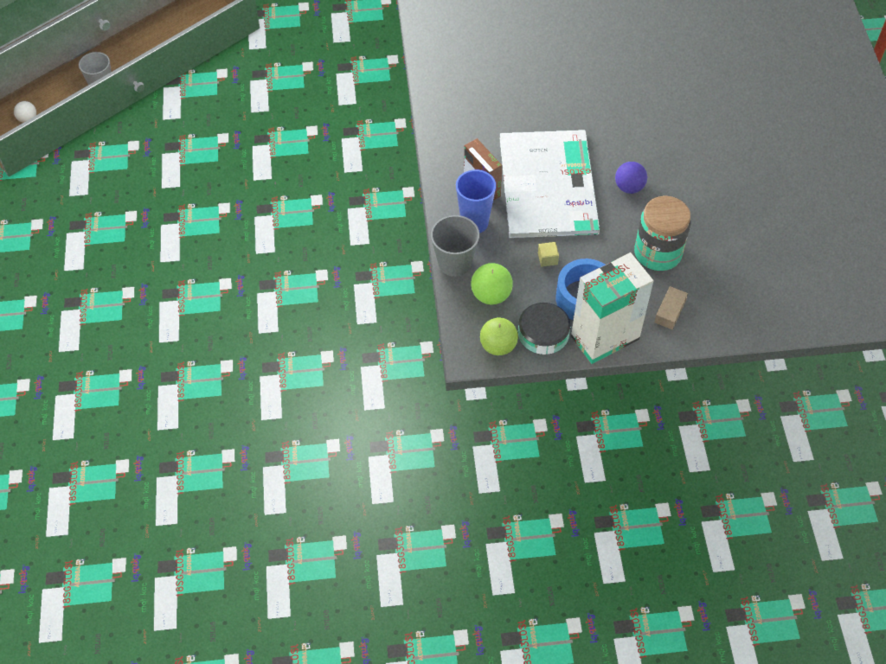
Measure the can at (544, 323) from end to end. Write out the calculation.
Physical size ≈ 8.8 cm
Opposite edges: (544, 303), (544, 354)
Size in pixels = 354 − 303 = 51 px
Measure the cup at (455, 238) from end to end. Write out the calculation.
Physical size ≈ 10.3 cm
Opposite edges: (455, 215), (455, 276)
Size in pixels = 276 − 215 = 61 px
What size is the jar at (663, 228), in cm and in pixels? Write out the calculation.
Physical size ≈ 12.8 cm
Opposite edges: (653, 269), (671, 197)
Size in pixels = √((671 − 653)² + (269 − 197)²) = 74 px
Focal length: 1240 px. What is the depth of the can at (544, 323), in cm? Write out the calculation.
Distance from the camera = focal length × physical size / size in pixels = 1240 × 8.8 / 51 = 214.0 cm
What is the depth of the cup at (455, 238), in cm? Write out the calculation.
Distance from the camera = focal length × physical size / size in pixels = 1240 × 10.3 / 61 = 209.4 cm
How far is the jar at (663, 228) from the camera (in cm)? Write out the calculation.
Distance from the camera = focal length × physical size / size in pixels = 1240 × 12.8 / 74 = 214.5 cm
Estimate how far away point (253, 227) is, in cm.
313.2
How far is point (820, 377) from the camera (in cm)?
289.1
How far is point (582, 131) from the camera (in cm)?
228.3
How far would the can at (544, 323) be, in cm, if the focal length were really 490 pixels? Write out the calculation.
Distance from the camera = focal length × physical size / size in pixels = 490 × 8.8 / 51 = 84.5 cm
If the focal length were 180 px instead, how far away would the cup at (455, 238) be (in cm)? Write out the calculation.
Distance from the camera = focal length × physical size / size in pixels = 180 × 10.3 / 61 = 30.4 cm
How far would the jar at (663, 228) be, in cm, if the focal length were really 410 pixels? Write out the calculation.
Distance from the camera = focal length × physical size / size in pixels = 410 × 12.8 / 74 = 70.9 cm
